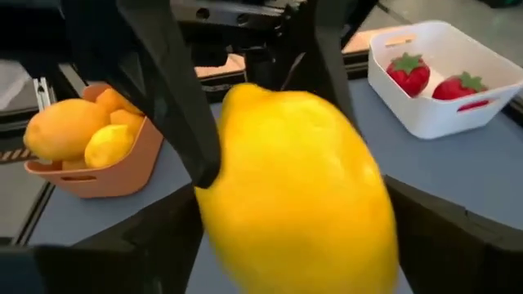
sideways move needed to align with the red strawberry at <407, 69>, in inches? 8.5 to the right
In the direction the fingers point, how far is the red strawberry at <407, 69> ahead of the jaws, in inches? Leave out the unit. 12.9
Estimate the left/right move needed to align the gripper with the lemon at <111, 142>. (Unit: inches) 7.8 to the left
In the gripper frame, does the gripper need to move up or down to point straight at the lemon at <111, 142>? down
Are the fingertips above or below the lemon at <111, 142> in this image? below
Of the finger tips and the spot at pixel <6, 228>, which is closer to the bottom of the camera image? the spot at pixel <6, 228>
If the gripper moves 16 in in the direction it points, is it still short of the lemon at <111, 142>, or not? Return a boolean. false
